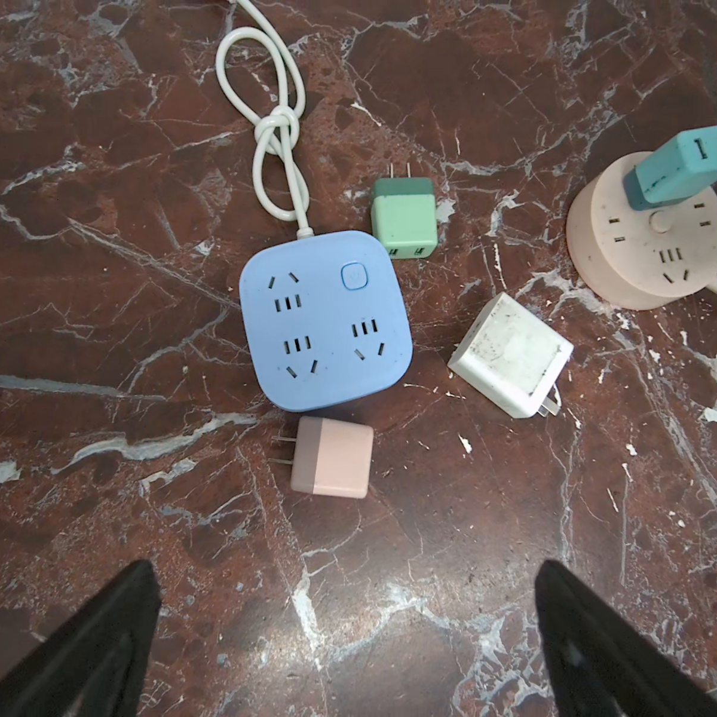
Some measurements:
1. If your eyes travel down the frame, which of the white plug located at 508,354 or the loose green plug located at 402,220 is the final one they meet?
The white plug
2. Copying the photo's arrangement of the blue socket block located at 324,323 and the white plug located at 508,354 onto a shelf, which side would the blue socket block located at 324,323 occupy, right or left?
Left
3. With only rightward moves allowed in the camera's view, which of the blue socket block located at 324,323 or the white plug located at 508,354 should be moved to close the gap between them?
The blue socket block
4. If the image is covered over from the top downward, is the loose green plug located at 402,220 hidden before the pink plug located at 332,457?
Yes
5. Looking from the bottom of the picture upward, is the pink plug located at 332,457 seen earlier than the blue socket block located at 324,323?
Yes
